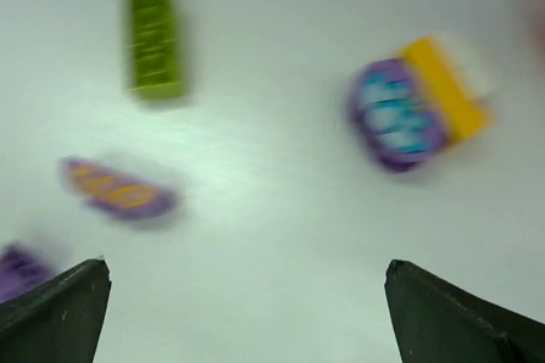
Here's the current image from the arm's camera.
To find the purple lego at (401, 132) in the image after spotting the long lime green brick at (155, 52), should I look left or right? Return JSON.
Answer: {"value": "right"}
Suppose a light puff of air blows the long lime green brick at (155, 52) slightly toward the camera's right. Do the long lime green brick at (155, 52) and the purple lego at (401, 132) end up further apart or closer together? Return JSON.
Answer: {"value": "closer together"}
